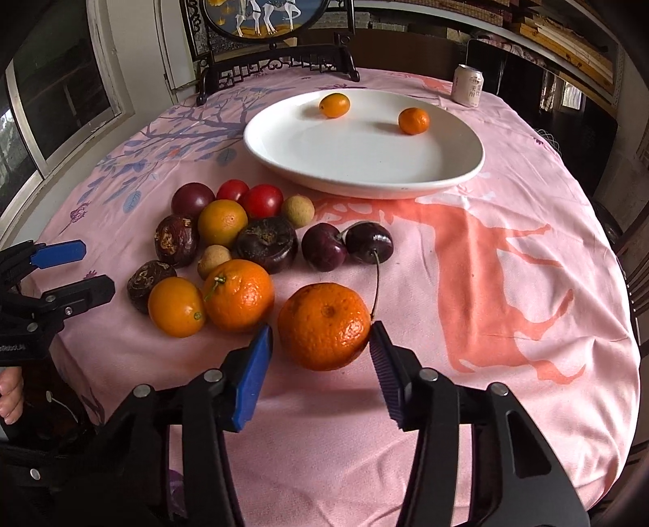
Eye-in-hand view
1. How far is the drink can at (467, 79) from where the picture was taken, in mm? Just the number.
329
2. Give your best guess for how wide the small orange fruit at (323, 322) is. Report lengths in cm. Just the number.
4.3
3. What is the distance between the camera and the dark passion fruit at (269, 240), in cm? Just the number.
15.3
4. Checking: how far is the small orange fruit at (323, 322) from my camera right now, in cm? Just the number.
10.5
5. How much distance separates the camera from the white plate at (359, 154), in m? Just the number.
0.232
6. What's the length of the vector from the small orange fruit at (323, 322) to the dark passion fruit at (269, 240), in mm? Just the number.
71
